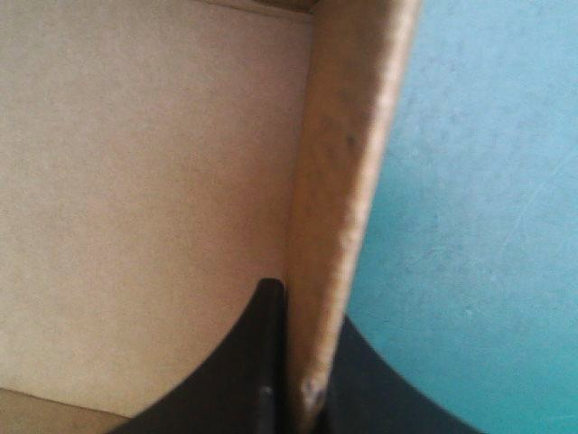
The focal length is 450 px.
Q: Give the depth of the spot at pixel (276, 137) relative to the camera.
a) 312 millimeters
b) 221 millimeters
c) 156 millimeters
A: c
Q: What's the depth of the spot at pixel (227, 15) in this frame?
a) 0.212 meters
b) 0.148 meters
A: b
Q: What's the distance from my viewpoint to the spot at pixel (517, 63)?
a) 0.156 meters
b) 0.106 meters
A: a
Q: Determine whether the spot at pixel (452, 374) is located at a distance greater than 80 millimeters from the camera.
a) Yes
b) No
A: a
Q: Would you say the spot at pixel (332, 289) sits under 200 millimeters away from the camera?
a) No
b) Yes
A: b
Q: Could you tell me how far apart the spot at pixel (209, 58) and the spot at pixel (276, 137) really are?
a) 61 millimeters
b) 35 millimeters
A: b
